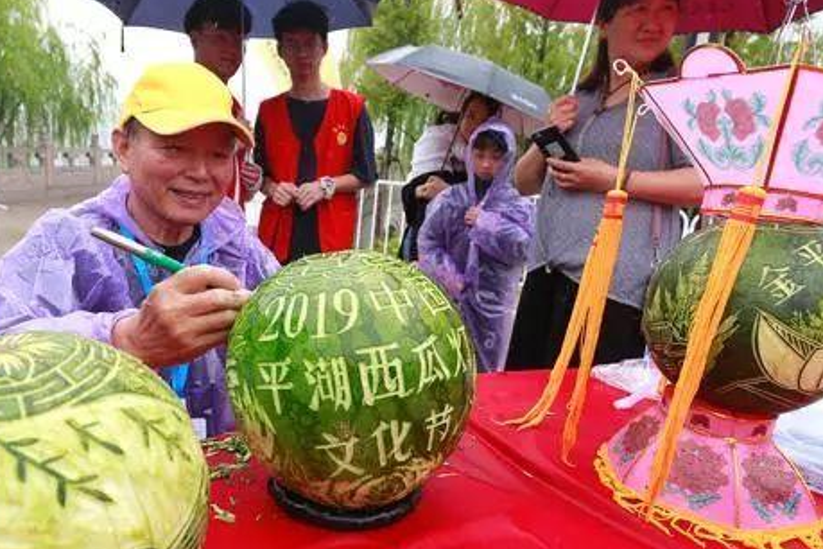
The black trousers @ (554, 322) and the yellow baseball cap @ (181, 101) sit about 3 feet from each other.
